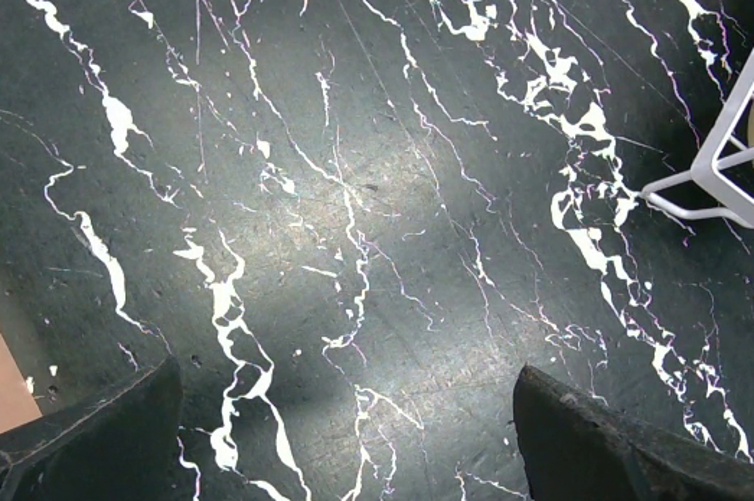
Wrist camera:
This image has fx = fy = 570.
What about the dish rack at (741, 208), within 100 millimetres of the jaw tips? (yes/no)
No.
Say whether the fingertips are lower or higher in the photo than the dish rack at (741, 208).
Lower.
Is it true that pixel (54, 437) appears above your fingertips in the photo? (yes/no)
No.
